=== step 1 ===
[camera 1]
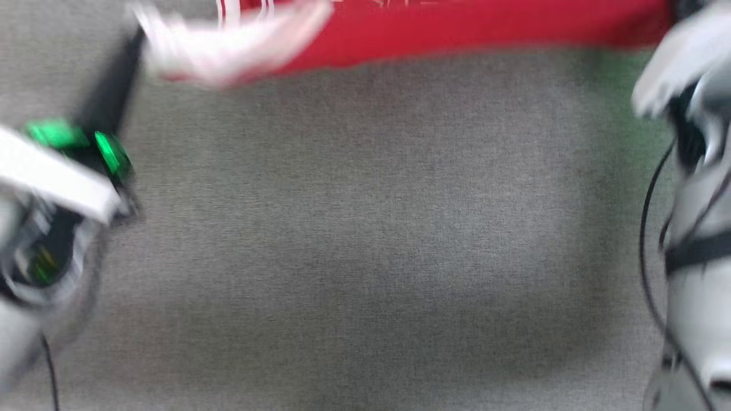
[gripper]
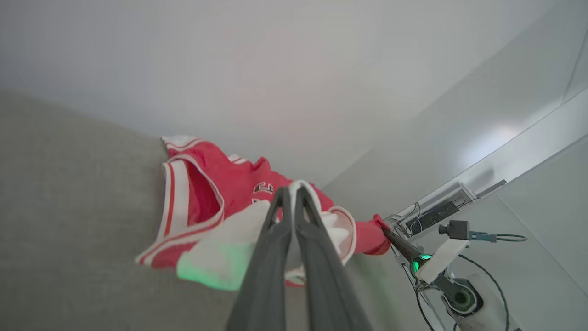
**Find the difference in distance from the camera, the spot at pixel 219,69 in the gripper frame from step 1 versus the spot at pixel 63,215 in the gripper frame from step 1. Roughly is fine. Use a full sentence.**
The depth gap between the spot at pixel 63,215 in the gripper frame from step 1 and the farther spot at pixel 219,69 in the gripper frame from step 1 is 22 cm.

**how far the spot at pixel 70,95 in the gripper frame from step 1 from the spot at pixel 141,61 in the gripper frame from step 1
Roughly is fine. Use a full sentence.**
The distance separating the spot at pixel 70,95 in the gripper frame from step 1 and the spot at pixel 141,61 in the gripper frame from step 1 is roughly 13 cm.

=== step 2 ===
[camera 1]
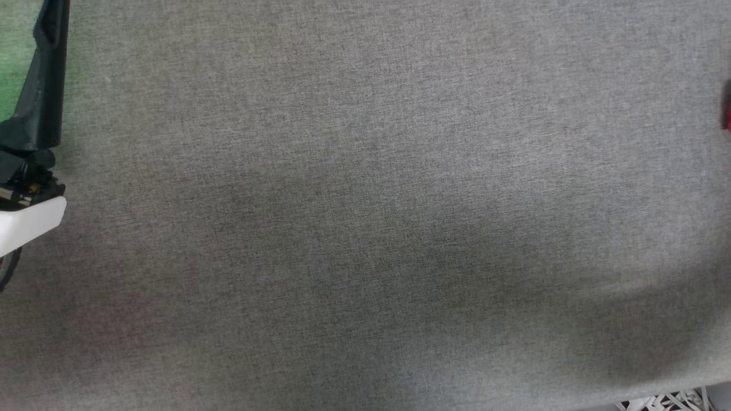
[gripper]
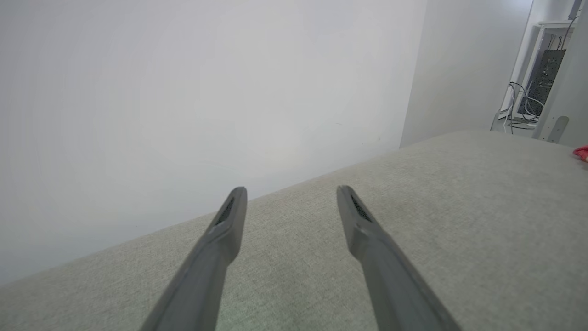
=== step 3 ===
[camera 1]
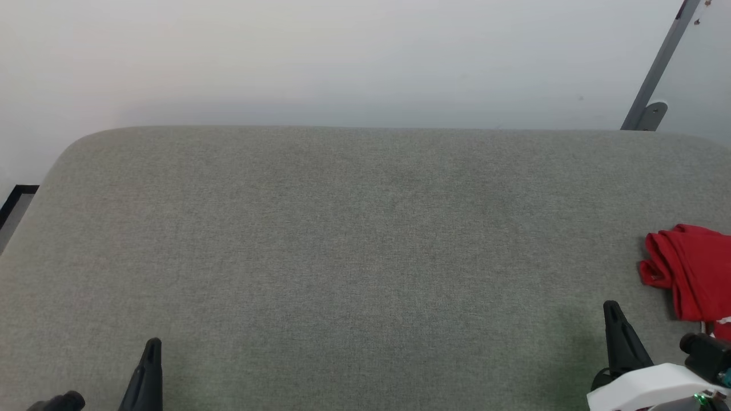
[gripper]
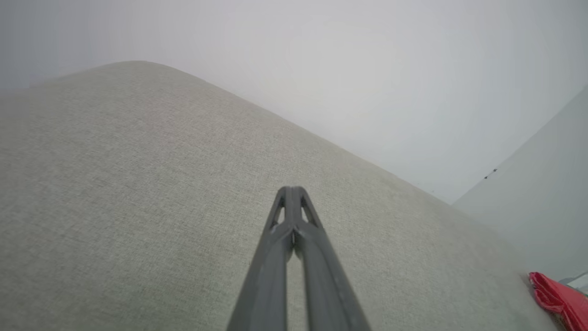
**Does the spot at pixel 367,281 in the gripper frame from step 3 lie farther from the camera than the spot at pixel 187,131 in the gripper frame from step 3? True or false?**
false

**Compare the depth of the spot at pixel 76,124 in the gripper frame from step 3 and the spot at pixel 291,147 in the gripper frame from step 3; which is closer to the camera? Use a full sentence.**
In the comparison between the spot at pixel 76,124 in the gripper frame from step 3 and the spot at pixel 291,147 in the gripper frame from step 3, the closer to the camera is the spot at pixel 76,124 in the gripper frame from step 3.

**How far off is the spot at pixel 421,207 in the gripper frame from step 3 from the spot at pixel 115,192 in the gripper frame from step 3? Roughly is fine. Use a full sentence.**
Between the spot at pixel 115,192 in the gripper frame from step 3 and the spot at pixel 421,207 in the gripper frame from step 3, the distance is 49 cm.

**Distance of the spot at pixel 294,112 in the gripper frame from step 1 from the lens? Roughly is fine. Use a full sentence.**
In camera coordinates, the spot at pixel 294,112 in the gripper frame from step 1 has a depth of 52 cm.

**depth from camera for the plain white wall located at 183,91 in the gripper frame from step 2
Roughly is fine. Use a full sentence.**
The z-distance from the camera to the plain white wall located at 183,91 in the gripper frame from step 2 is 33 cm.

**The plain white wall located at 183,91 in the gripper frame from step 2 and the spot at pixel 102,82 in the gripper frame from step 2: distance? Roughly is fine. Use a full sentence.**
A straight line from the plain white wall located at 183,91 in the gripper frame from step 2 to the spot at pixel 102,82 in the gripper frame from step 2 would be 10 cm long.

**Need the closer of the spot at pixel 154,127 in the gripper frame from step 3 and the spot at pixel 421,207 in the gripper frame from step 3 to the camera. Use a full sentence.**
For the spot at pixel 154,127 in the gripper frame from step 3 versus the spot at pixel 421,207 in the gripper frame from step 3, closer to the camera is the spot at pixel 154,127 in the gripper frame from step 3.

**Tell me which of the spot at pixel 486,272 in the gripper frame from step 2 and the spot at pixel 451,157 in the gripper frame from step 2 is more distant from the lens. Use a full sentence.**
Of the spot at pixel 486,272 in the gripper frame from step 2 and the spot at pixel 451,157 in the gripper frame from step 2, the one sitting further away is the spot at pixel 451,157 in the gripper frame from step 2.

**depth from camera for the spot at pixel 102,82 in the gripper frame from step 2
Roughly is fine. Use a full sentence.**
The camera is separated from the spot at pixel 102,82 in the gripper frame from step 2 by 28 cm.

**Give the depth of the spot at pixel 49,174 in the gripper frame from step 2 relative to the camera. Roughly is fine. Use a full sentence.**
The camera sees the spot at pixel 49,174 in the gripper frame from step 2 at a depth of 28 cm.

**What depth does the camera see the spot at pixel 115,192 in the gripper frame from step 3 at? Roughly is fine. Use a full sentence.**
In camera coordinates, the spot at pixel 115,192 in the gripper frame from step 3 has a depth of 20 cm.

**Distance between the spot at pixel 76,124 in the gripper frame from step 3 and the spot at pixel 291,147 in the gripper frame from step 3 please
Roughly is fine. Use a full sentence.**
Going straight from the spot at pixel 76,124 in the gripper frame from step 3 to the spot at pixel 291,147 in the gripper frame from step 3 covers 28 cm.

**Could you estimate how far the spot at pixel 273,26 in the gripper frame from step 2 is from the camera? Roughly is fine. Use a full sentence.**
The distance from the camera to the spot at pixel 273,26 in the gripper frame from step 2 comes out to 37 cm.

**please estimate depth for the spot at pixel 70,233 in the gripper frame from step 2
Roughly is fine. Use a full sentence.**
The spot at pixel 70,233 in the gripper frame from step 2 lies at roughly 31 cm from the camera.

